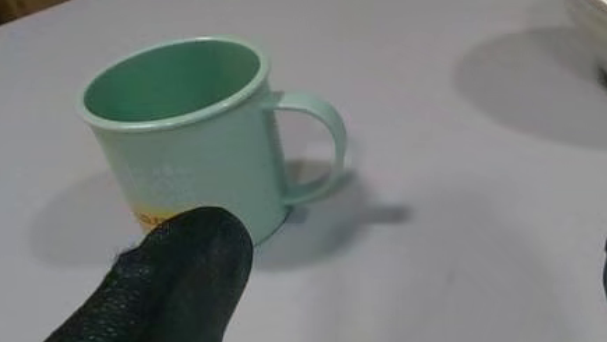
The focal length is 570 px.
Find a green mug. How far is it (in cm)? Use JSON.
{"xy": [196, 148], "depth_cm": 21.7}
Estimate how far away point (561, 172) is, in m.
0.28
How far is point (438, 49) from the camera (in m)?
0.39
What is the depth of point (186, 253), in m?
0.08
